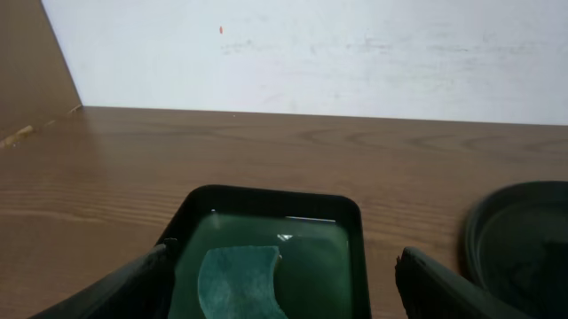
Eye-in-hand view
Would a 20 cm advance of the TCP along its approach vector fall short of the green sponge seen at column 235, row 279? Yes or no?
no
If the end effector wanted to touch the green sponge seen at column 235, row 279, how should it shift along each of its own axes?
It's 4.1 cm left, 12.2 cm down and 9.9 cm forward.
